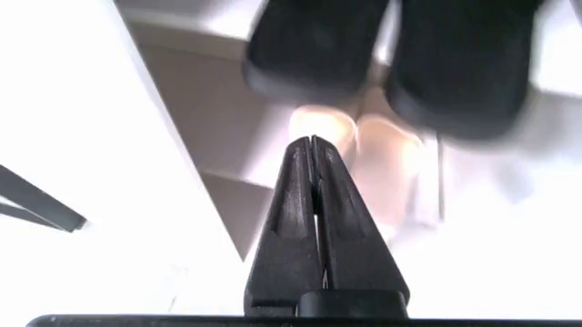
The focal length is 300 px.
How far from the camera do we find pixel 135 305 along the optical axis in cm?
64.8

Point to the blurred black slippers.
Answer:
[317,36]

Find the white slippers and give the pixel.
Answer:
(391, 155)
